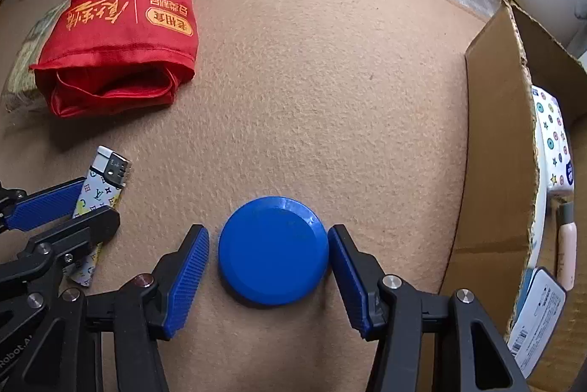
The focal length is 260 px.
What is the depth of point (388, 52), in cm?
15.0
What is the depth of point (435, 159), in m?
0.130
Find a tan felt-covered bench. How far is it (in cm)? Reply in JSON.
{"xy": [308, 59], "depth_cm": 14.9}
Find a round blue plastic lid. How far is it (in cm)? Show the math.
Location: (272, 250)
Edges: (217, 251), (329, 251)
Size in the image = 329 − 217 = 112 px
Physical size ≈ 5.1 cm
Distance = focal length × physical size / size in the image = 260 × 5.1 / 112 = 11.8 cm
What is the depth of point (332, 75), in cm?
14.6
